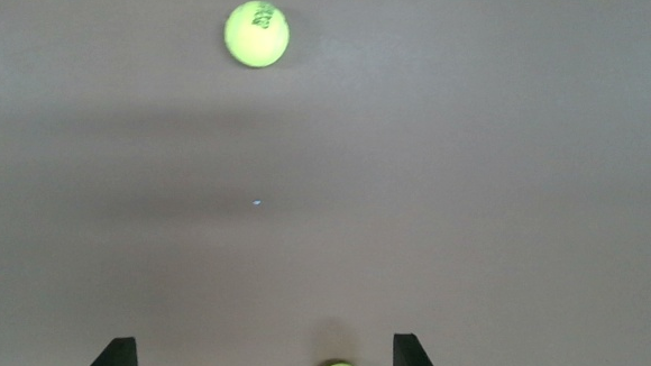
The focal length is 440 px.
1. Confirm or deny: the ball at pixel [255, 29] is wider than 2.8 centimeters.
Yes
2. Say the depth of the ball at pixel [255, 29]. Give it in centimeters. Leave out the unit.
44.5
